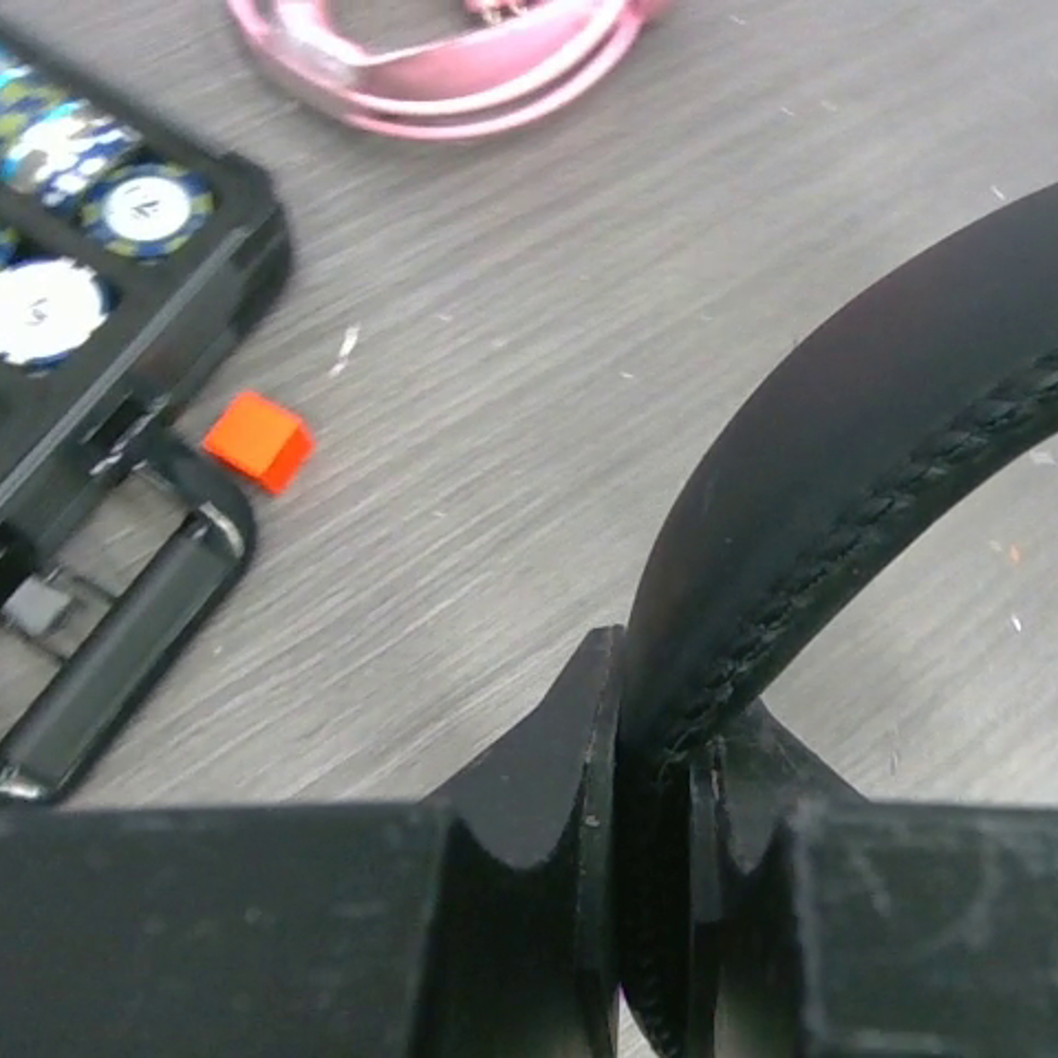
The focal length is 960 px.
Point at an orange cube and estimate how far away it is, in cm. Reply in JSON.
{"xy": [256, 439], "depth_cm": 34.2}
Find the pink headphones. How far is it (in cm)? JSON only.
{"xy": [470, 87], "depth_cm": 38.8}
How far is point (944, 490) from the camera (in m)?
0.08
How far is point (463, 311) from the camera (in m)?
0.40
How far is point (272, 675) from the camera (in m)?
0.34
